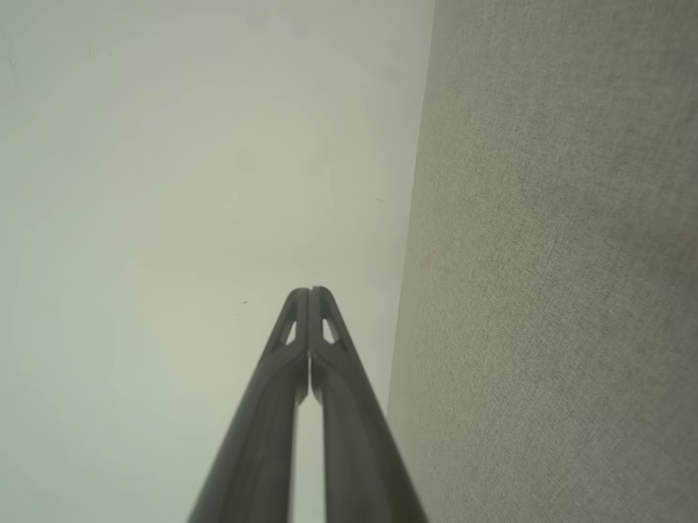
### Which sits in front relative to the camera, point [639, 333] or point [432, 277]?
Point [639, 333]

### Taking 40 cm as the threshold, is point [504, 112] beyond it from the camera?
No

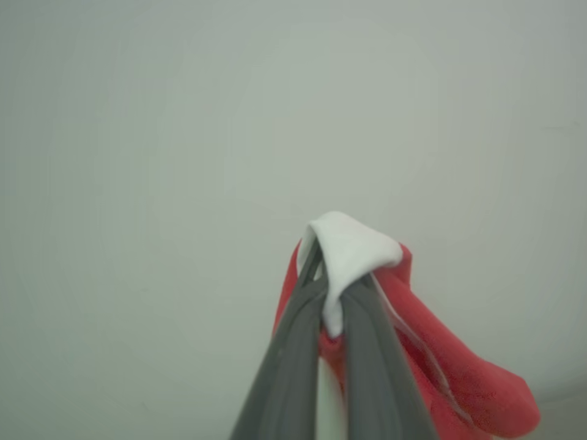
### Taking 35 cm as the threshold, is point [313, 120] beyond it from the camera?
Yes

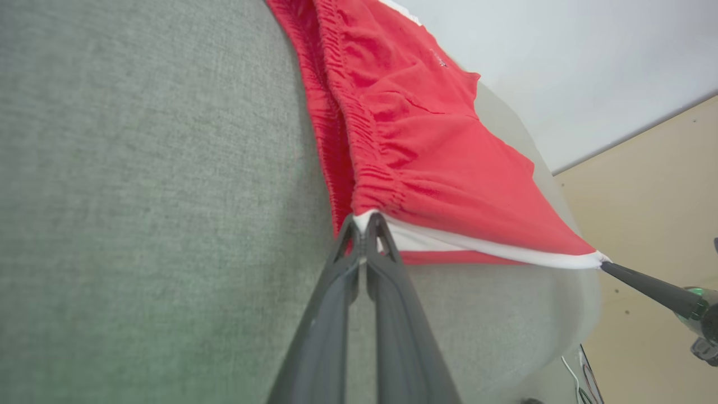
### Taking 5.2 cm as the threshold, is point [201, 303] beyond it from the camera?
Yes

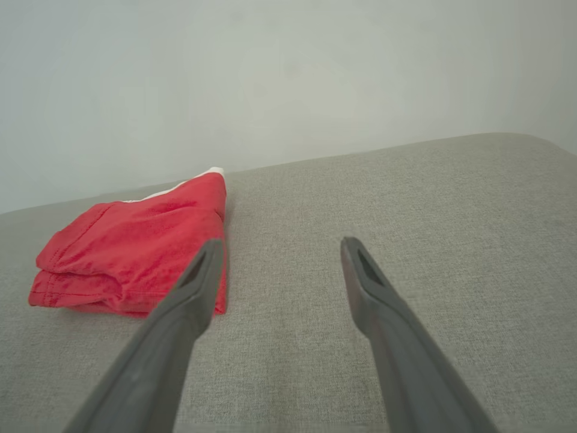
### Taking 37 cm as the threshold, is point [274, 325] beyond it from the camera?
No

